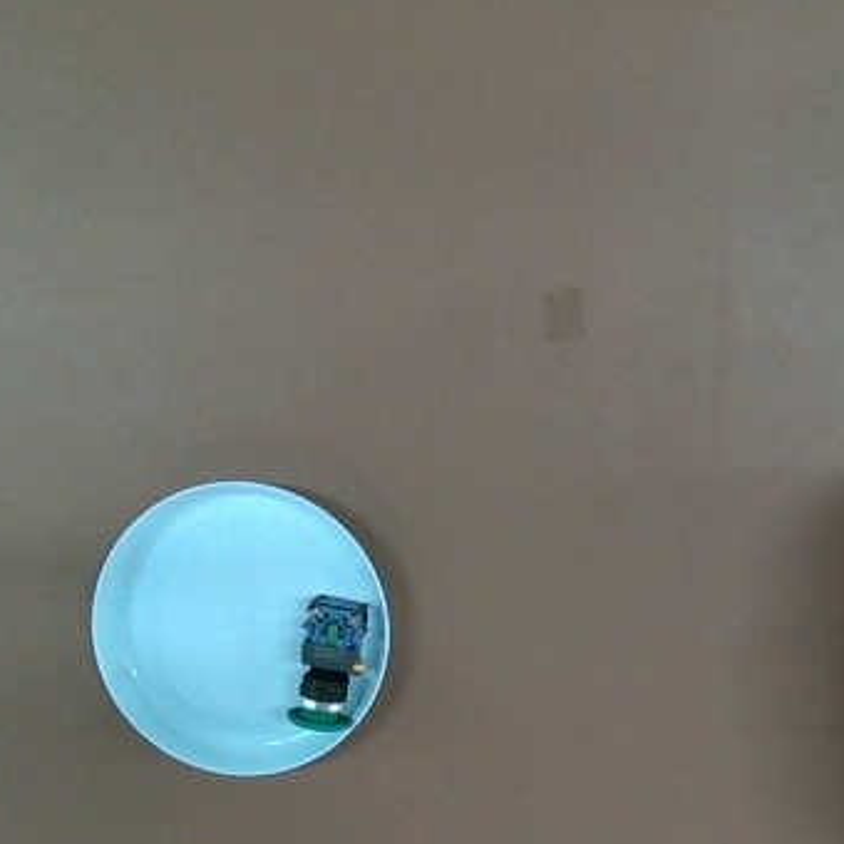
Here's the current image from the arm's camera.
the blue plate width across (cm): 18.5
the blue switch camera distance (cm): 57.6
viewer distance to the blue plate (cm): 60.6
